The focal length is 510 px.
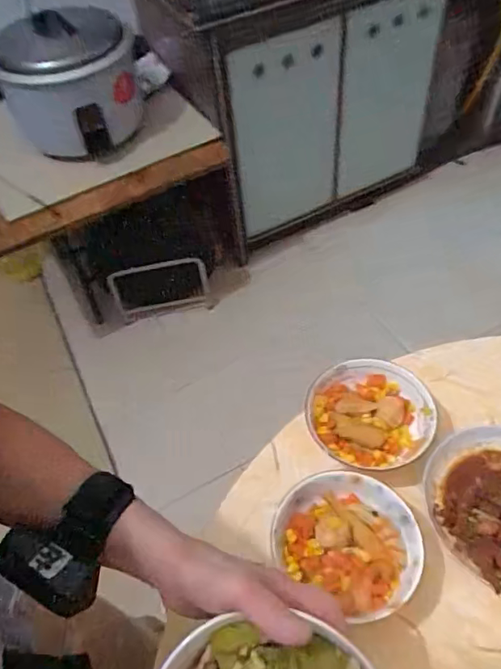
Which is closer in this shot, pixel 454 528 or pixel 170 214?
pixel 454 528

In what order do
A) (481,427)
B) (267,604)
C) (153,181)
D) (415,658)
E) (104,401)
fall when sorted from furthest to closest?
(104,401), (153,181), (481,427), (415,658), (267,604)

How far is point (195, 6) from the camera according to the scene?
1.360 metres

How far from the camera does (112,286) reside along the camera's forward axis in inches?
66.09

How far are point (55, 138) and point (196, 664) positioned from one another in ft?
4.443

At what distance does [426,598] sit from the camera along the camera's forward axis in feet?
1.596

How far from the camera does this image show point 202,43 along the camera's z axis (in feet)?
4.345

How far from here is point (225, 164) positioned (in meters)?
1.330

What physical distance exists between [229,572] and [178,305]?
4.810 ft

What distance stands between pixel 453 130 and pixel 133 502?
8.292 feet

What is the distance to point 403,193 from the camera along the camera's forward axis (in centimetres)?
217.1

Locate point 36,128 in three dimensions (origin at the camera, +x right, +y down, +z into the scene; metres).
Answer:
(-0.573, -0.553, 1.350)

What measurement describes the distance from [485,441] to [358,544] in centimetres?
19.3

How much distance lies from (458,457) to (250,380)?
1.037 metres

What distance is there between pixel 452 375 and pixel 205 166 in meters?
0.949

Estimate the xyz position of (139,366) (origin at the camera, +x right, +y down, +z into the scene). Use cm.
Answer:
(-42.4, 12.1, 193.1)

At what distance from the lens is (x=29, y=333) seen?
5.691 ft

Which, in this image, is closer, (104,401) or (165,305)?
(165,305)

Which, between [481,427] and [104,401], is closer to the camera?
[481,427]

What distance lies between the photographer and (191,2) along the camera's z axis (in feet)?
4.329

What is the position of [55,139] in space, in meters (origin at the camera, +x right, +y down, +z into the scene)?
(-0.525, -0.525, 1.356)

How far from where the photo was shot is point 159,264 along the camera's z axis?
1.592 meters

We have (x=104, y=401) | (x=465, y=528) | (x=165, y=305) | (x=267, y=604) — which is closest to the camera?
(x=267, y=604)
